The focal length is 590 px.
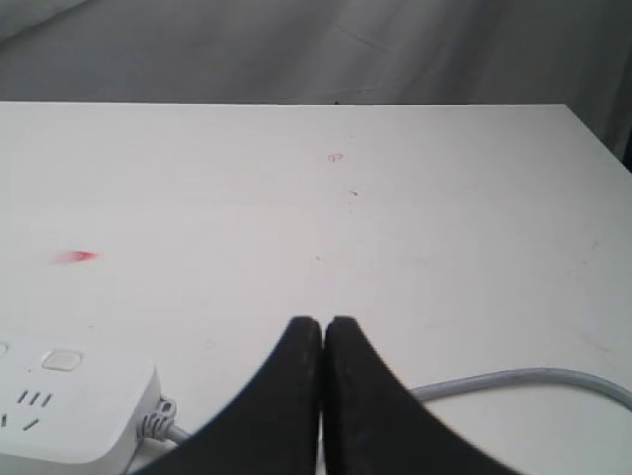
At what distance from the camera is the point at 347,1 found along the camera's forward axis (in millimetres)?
899

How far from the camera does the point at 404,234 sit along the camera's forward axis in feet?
1.541

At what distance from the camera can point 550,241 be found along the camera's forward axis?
0.466m

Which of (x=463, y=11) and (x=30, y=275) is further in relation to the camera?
(x=463, y=11)

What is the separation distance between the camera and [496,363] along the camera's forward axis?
1.186 feet

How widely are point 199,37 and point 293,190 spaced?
0.495m

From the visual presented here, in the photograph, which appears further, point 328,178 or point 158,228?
point 328,178

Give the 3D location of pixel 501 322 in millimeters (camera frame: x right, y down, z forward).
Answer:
(122, 56, 390)

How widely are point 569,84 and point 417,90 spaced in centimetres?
25.9

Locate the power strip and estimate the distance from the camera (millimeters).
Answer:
(29, 409), 290 millimeters

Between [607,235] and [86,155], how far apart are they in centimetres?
46.9

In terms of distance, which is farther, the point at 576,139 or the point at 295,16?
the point at 295,16

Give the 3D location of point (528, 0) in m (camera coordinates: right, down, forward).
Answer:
(0.332, -0.369, 0.917)

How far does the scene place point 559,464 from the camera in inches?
12.06

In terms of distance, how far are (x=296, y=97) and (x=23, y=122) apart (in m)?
0.458

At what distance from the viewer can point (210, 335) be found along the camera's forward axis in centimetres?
37.4

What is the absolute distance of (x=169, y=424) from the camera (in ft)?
1.002

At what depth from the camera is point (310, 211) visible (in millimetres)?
494
